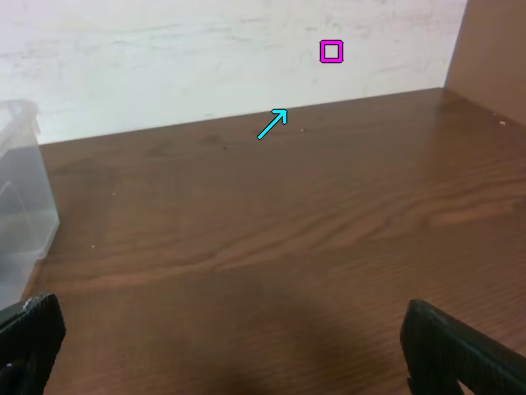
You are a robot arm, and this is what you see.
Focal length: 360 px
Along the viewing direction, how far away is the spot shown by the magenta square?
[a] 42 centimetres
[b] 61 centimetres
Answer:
b
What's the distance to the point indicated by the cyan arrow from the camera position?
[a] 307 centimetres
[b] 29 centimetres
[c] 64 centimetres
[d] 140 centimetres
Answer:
c
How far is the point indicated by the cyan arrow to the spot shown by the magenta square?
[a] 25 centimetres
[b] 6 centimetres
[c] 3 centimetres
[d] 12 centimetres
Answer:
d
